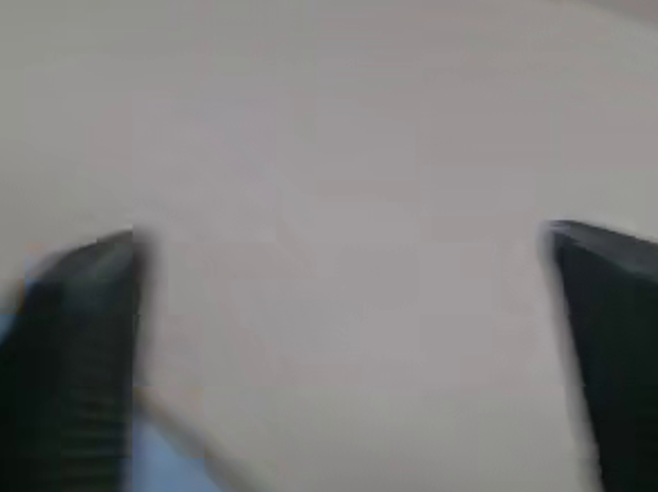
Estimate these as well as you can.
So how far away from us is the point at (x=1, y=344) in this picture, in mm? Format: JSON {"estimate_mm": 73}
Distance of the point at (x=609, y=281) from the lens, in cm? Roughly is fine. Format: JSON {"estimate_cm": 9}
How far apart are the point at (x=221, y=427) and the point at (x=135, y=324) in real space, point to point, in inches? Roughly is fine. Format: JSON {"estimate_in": 5}
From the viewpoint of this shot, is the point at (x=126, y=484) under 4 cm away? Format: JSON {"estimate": false}
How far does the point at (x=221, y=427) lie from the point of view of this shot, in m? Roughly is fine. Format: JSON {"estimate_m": 0.23}
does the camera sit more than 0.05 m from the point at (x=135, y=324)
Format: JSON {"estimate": true}
